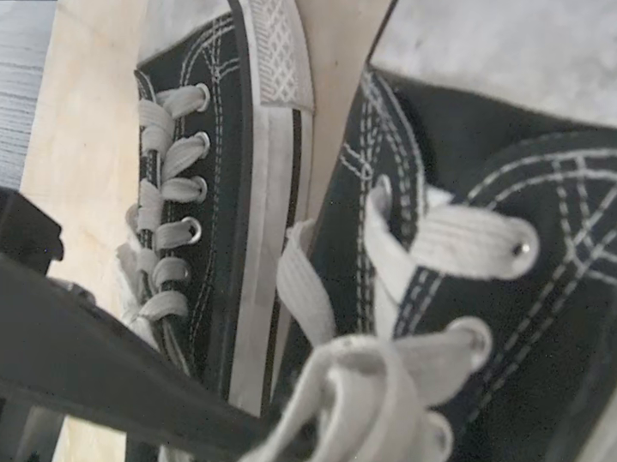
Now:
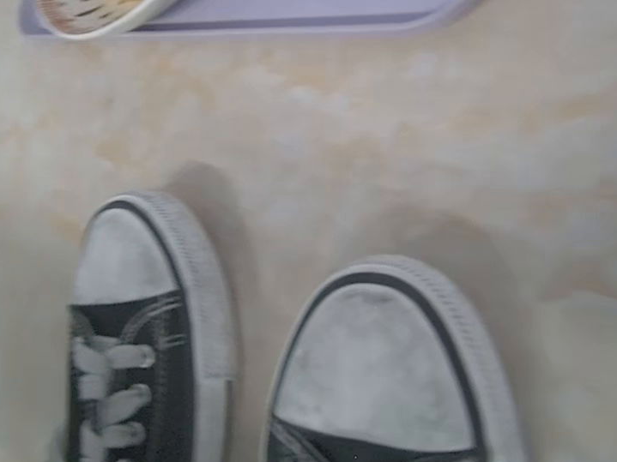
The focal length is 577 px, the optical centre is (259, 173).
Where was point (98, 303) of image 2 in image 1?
[156, 54]
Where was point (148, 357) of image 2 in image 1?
[204, 98]
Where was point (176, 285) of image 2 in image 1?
[230, 6]
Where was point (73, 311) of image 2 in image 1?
[139, 75]
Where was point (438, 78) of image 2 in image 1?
out of view
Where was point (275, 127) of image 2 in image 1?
out of view
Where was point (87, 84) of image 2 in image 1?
out of view
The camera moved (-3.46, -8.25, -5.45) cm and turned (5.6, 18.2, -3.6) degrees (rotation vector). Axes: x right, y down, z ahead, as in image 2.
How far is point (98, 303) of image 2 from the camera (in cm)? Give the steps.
In image 1: (156, 54)
Lens distortion: small, but non-square pixels can throw off triangulation
Depth ≈ 26.3 cm
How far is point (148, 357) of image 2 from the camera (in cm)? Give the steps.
In image 1: (204, 98)
Lens distortion: small, but non-square pixels can throw off triangulation
Depth ≈ 24.7 cm
